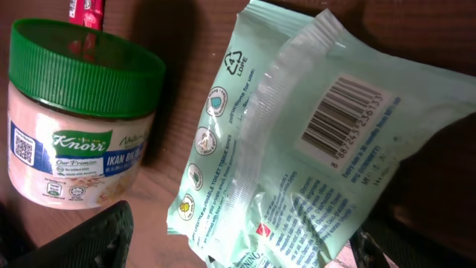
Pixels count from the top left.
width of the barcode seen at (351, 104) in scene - 16 mm
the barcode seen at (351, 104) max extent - 27 mm
